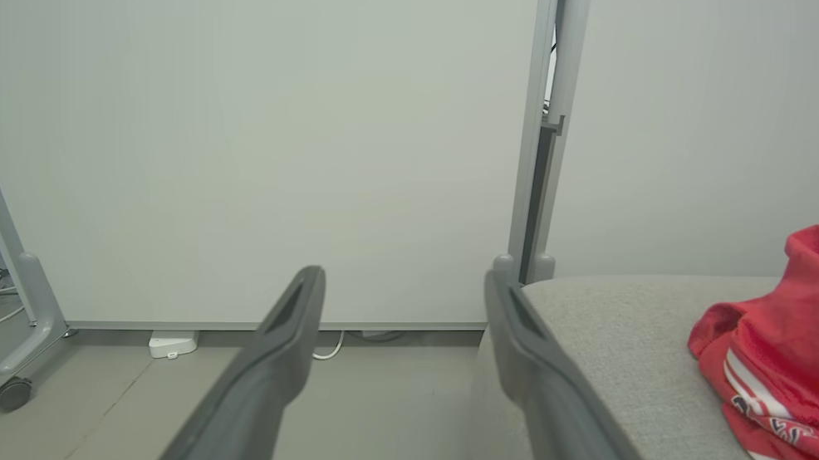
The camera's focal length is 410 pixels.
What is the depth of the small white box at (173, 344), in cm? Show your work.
Real size ≈ 10.0 cm
Edges: (149, 344), (197, 344)
Size in pixels = 197 - 149 = 48 px
Depth = focal length · real size / size in pixels = 410 · 10.0 / 48 = 85.4 cm
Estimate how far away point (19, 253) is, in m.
0.793
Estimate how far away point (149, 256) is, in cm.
79.6
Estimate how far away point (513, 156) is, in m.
0.708
